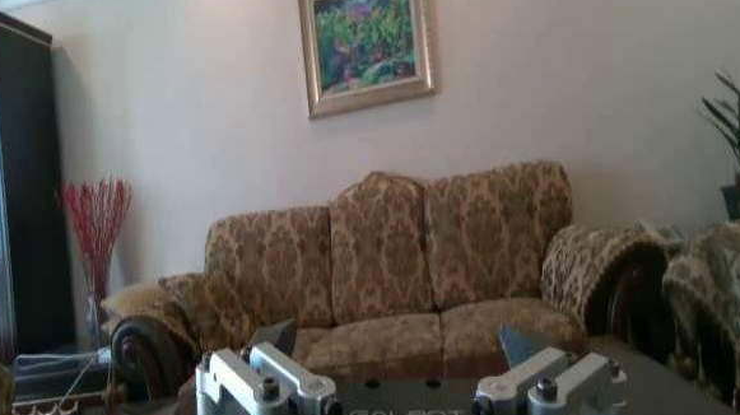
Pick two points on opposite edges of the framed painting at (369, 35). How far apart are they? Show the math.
Physical span ≈ 79.2 cm
Edges: (303, 42), (429, 30)
Span in the image = √((429 − 303)² + (42 − 30)²) = 127 px
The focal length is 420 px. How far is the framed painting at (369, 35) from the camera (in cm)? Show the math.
Depth = focal length × physical span ÷ span in the image = 420 × 79.2 ÷ 127 = 261.9 cm
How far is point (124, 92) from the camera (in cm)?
282.0
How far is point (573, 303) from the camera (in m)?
1.579
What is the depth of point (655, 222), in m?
2.331
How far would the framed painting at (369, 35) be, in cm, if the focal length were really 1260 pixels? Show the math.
Depth = focal length × physical span ÷ span in the image = 1260 × 79.2 ÷ 127 = 785.8 cm
